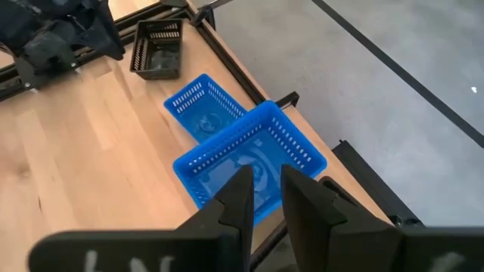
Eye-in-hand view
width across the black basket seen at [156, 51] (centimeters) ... 11.1
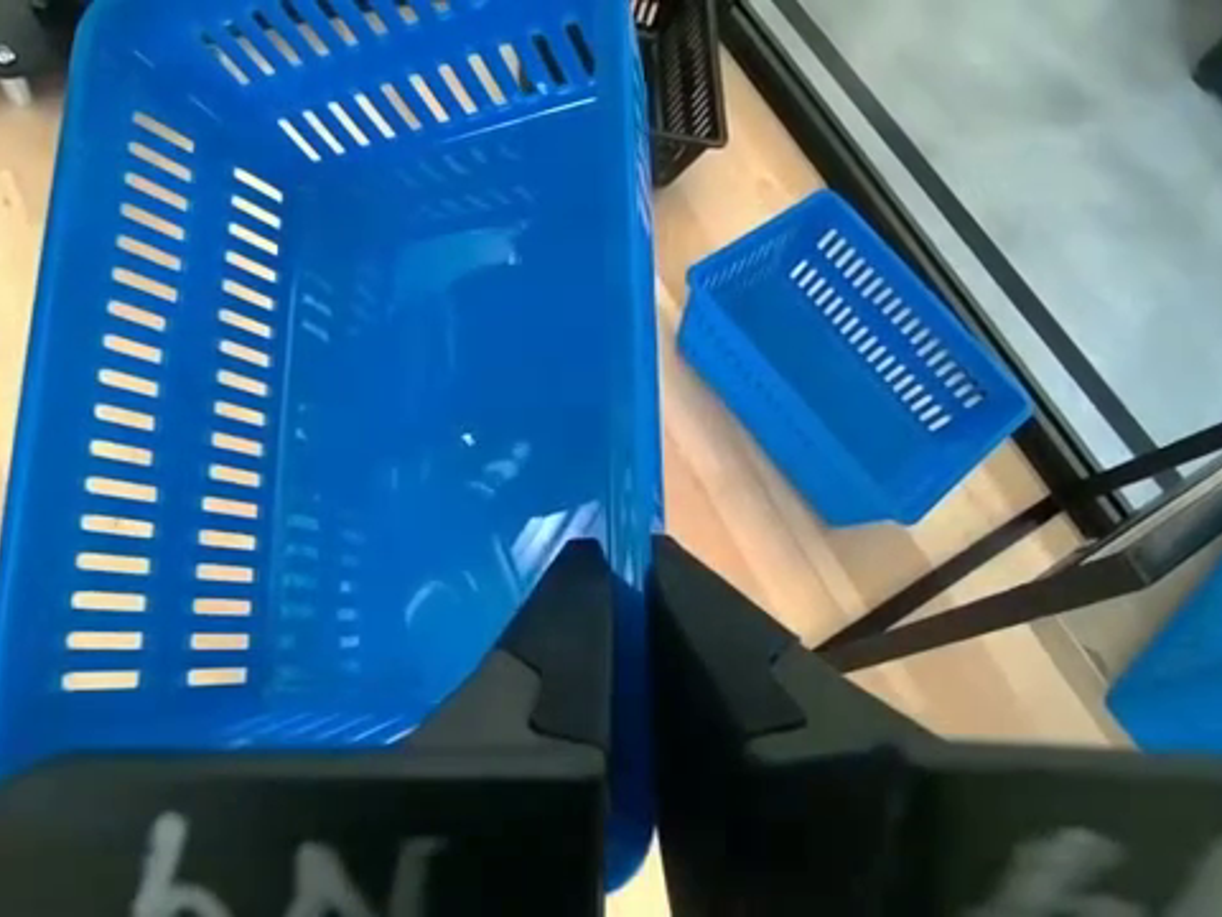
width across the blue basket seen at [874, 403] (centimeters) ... 16.1
